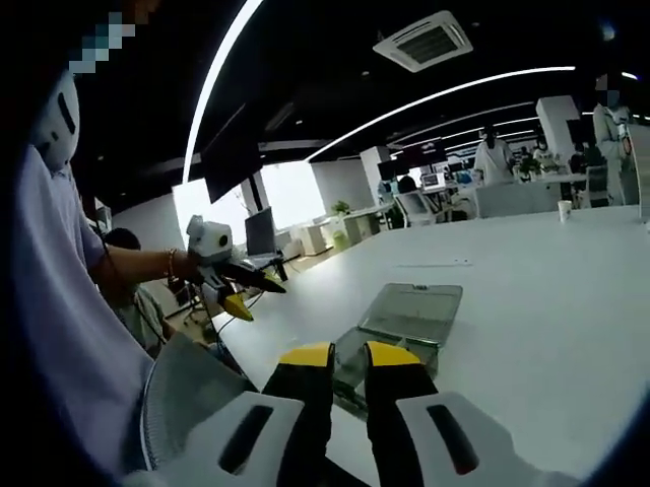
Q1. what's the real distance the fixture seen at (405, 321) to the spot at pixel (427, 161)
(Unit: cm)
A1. 293 centimetres

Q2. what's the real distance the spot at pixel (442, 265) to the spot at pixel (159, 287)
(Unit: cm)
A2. 465 centimetres

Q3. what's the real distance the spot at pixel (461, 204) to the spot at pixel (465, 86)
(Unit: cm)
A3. 228 centimetres

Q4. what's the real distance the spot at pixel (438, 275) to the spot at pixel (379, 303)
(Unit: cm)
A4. 26 centimetres

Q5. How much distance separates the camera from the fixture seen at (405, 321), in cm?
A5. 33 centimetres

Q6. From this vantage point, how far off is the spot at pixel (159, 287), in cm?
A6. 305 centimetres

